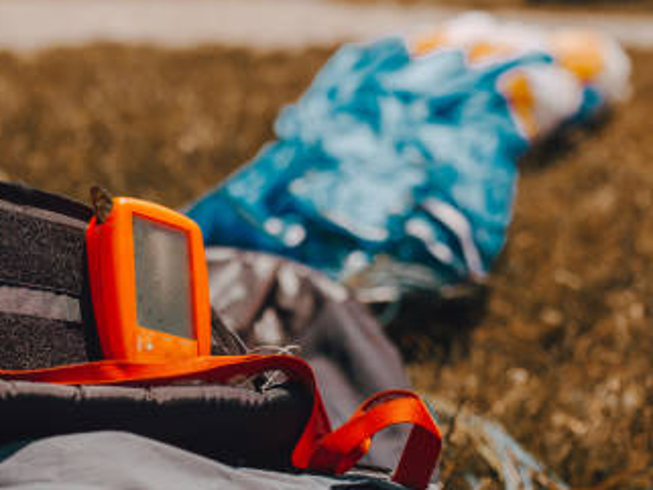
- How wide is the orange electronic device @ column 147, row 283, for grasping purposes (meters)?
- 0.083 meters
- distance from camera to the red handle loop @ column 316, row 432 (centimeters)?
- 75.9 centimeters
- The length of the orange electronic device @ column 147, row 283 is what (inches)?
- 4.6 inches
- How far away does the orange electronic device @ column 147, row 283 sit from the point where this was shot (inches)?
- 31.8 inches
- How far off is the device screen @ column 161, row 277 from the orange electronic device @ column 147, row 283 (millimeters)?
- 16 millimeters
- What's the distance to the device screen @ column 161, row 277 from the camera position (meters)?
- 0.820 meters
